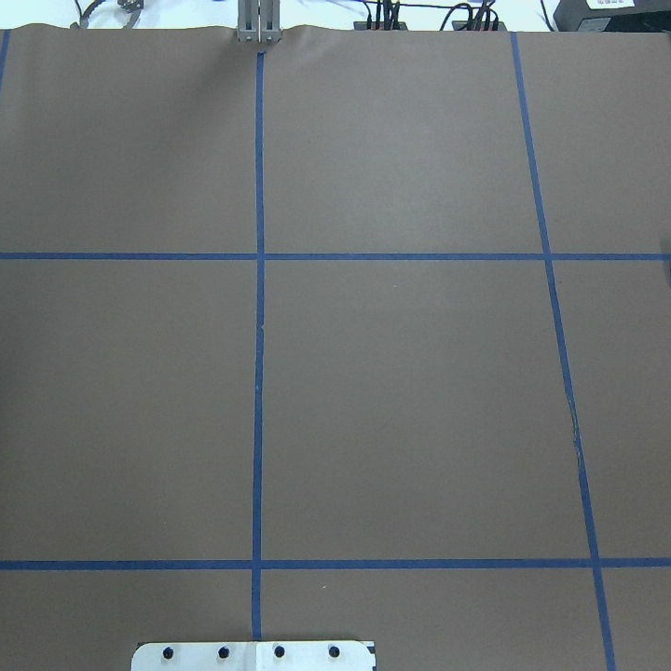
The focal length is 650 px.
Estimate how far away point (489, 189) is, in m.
0.94
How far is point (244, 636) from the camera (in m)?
0.73
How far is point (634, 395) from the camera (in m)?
0.83
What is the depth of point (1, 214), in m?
0.92
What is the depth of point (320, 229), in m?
0.92
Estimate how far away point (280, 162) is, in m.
0.96
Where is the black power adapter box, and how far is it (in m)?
(571, 16), 1.141 m
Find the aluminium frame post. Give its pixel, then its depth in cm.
(258, 21), 98.6 cm
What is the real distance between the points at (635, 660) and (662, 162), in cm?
68.6
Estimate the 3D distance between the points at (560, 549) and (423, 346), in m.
0.29
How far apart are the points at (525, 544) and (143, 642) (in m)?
0.45
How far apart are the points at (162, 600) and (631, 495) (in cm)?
57.4
